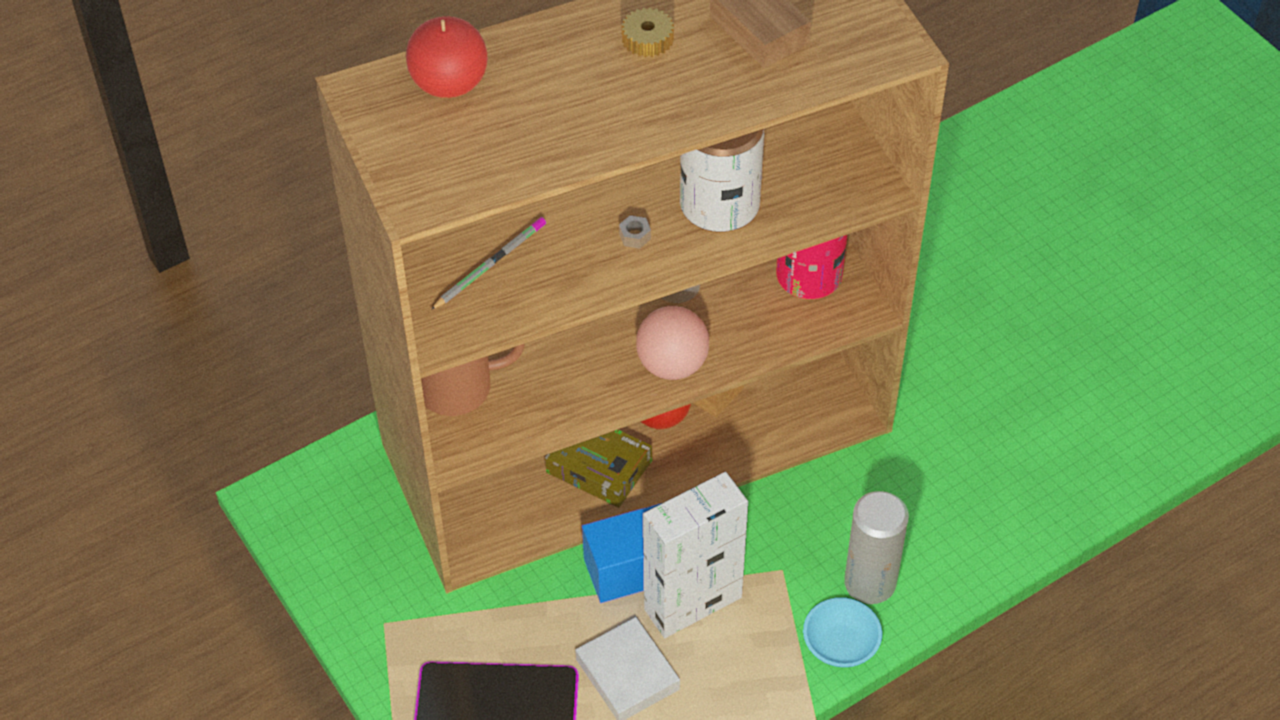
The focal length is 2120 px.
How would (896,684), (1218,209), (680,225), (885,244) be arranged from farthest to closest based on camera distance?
(896,684) > (1218,209) > (885,244) > (680,225)

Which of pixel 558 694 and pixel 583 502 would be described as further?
pixel 583 502

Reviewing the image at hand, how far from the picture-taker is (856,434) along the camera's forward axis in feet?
7.398

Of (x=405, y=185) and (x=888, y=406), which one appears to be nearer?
(x=405, y=185)

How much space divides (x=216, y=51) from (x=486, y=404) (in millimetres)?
2029

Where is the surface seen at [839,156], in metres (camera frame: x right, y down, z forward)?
(0.189, -0.193, 2.004)

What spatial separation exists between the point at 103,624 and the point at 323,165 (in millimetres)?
952

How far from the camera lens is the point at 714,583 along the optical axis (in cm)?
208.5

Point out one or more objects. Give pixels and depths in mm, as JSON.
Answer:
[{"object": "bowl", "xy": [842, 632], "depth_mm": 2114}, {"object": "gear", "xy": [647, 32], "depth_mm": 1826}]

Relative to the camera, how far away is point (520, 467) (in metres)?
2.232

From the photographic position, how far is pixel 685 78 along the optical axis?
1815mm

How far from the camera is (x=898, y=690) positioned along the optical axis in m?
3.092

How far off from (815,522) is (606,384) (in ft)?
0.944

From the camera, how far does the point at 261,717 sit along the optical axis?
3.072m

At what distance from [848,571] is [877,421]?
21.2 centimetres

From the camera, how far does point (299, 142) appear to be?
12.304ft

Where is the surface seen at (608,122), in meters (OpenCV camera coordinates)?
(-0.027, -0.200, 1.784)

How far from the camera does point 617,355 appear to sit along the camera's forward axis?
2092mm
